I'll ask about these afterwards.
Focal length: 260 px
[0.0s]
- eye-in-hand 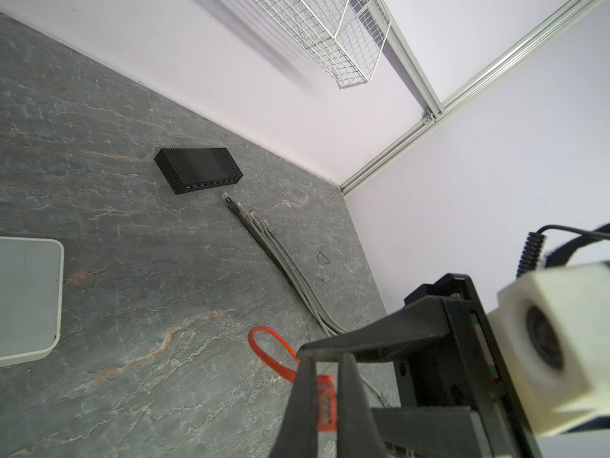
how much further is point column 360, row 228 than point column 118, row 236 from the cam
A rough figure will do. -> 58 cm
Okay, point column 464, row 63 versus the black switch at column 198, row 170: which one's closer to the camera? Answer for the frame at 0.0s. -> the black switch at column 198, row 170
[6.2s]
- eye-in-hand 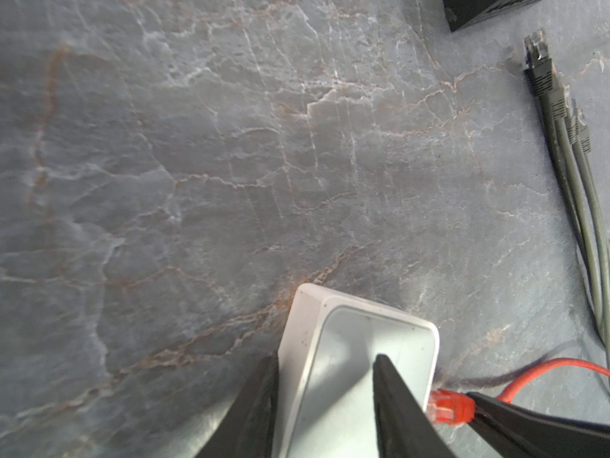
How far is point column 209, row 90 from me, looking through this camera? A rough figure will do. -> 9 cm
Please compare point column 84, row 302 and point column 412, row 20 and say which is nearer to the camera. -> point column 84, row 302
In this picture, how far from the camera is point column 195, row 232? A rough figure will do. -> 9 cm
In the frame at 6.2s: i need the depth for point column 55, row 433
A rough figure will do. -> 8 cm
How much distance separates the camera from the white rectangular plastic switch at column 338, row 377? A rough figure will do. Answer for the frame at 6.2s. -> 9 cm
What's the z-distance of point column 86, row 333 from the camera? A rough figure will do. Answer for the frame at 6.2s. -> 8 cm
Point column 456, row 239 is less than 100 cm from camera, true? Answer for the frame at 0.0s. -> yes
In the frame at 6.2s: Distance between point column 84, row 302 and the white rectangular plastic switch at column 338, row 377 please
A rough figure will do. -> 8 cm
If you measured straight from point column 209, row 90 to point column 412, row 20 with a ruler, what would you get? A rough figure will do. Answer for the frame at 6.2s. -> 12 cm
